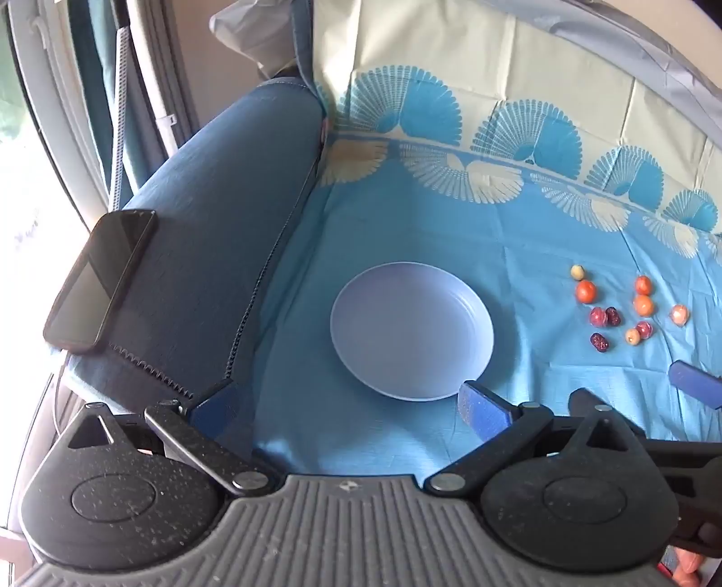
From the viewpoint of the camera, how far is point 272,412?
329 millimetres

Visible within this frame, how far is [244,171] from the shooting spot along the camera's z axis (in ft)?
1.29

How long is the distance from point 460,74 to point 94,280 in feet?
2.22

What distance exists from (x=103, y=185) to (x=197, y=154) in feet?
2.39

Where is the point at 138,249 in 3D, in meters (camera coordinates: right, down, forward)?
(-0.196, -0.047, 0.262)

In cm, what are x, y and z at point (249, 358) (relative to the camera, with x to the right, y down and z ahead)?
(-11.4, 6.4, 35.9)

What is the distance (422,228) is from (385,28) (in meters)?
0.41

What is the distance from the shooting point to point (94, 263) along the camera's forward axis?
24.4cm

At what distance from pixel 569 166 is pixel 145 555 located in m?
0.84

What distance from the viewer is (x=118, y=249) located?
258 millimetres

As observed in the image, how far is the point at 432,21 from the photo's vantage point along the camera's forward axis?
46.0 cm

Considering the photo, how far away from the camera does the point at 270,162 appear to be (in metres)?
0.44

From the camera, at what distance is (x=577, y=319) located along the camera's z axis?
0.41 metres

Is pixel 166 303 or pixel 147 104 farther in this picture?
pixel 147 104

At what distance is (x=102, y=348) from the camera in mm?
209

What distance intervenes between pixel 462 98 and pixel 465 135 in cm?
8.1

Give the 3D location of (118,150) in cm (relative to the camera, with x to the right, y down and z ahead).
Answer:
(-48.2, -31.2, 51.8)

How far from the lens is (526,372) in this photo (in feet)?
1.19

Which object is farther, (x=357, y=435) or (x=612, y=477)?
(x=357, y=435)

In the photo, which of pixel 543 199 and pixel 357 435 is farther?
pixel 543 199

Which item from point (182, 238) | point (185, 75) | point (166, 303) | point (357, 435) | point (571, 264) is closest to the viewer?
point (166, 303)

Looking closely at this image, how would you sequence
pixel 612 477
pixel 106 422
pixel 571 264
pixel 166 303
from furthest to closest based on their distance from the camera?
pixel 571 264 → pixel 166 303 → pixel 106 422 → pixel 612 477

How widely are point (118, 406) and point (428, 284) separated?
380mm
